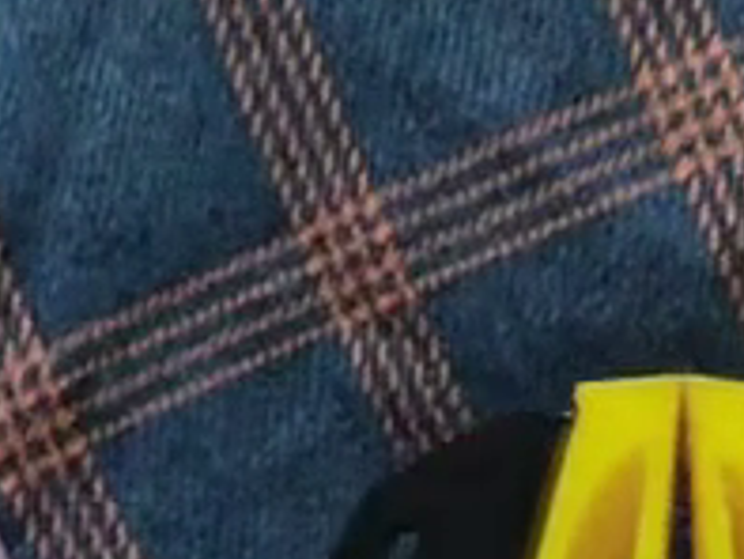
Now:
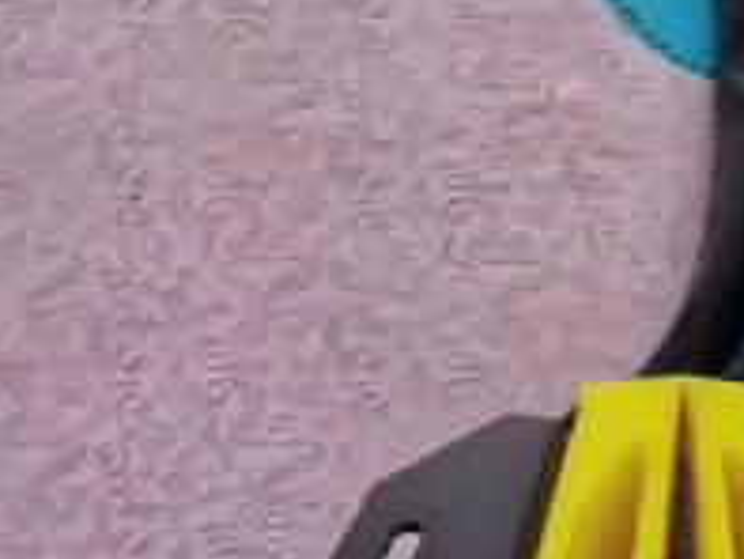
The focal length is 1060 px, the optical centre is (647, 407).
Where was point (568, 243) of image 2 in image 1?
out of view
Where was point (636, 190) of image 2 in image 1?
out of view
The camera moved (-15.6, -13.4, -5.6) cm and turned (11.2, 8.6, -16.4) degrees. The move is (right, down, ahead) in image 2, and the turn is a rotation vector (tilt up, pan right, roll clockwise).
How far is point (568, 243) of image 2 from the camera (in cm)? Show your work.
Same point in image 1: out of view, so can't triangulate
Depth by eye ≈ 22.2 cm
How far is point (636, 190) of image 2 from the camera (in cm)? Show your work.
Same point in image 1: out of view, so can't triangulate
Depth by eye ≈ 22.5 cm
